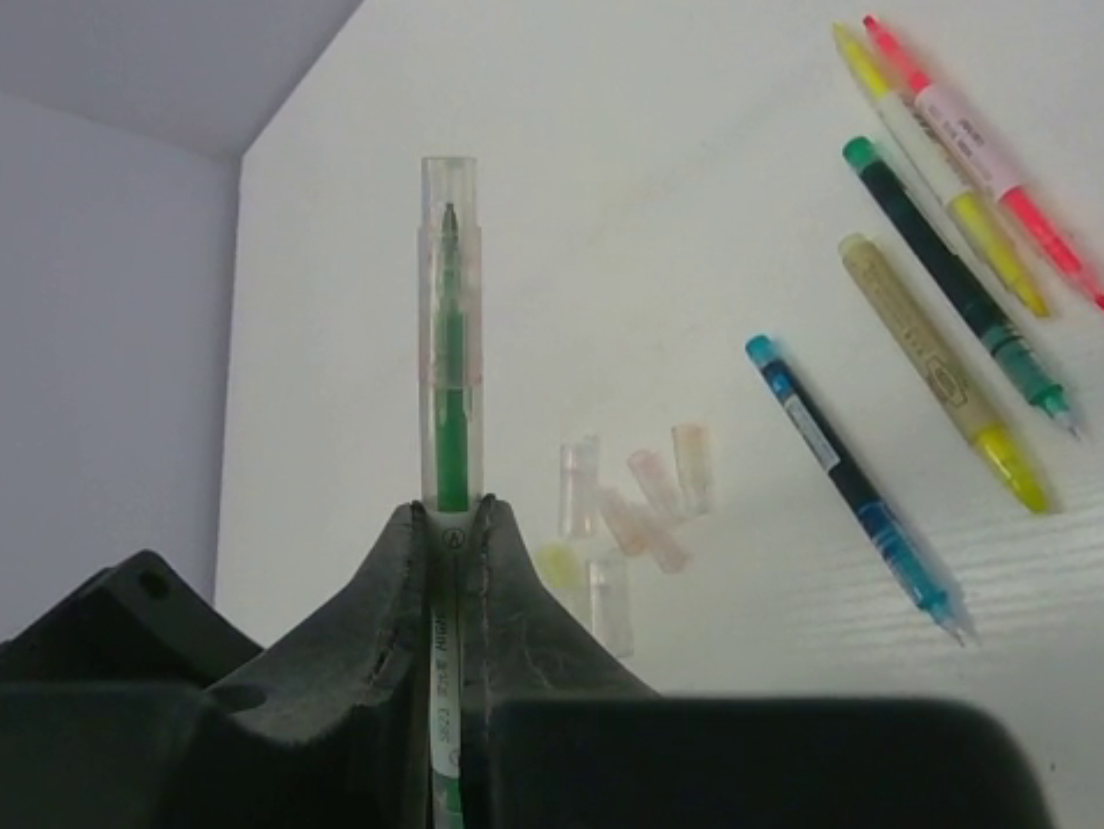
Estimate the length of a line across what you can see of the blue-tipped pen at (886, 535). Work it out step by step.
True size ≈ 12.0 cm
Edges: (748, 341), (963, 642)
Size in the image = sqrt((963 - 748)^2 + (642 - 341)^2) = 370 px
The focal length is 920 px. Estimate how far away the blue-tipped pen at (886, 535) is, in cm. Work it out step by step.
Distance = focal length * true size / size in the image = 920 * 12.0 / 370 = 29.8 cm
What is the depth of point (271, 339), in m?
0.763
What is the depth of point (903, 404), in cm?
27.6
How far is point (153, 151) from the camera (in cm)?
88.0
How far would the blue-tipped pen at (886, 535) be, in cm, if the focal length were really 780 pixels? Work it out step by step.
Distance = focal length * true size / size in the image = 780 * 12.0 / 370 = 25.3 cm
